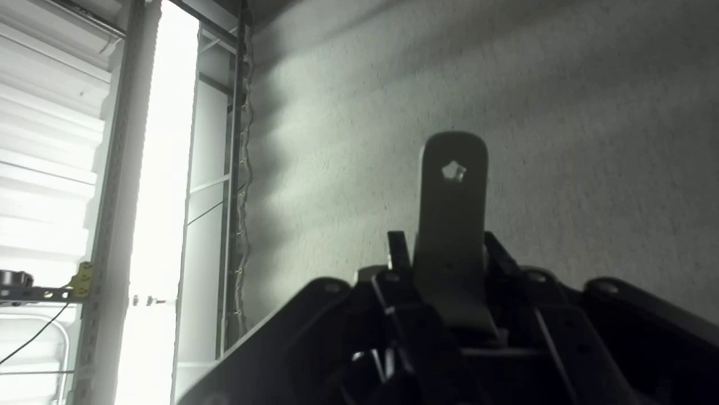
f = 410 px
[request] What depth would a depth sensor at the camera report for point [547, 59], in meters? Digits only.
[reply] 1.11
[request] Which is farther out, point [556, 121] or point [11, 215]?
[reply] point [11, 215]
[request] What's the depth of point [420, 49] in this frame, in meters? Digits only.
[reply] 1.38
[request] From the camera's viewpoint, is point [429, 57] closer in than point [656, 83]? True or false?
[reply] False
[request] Along the viewing direction, how far away is point [276, 41], in meters? Digits only.
[reply] 1.90
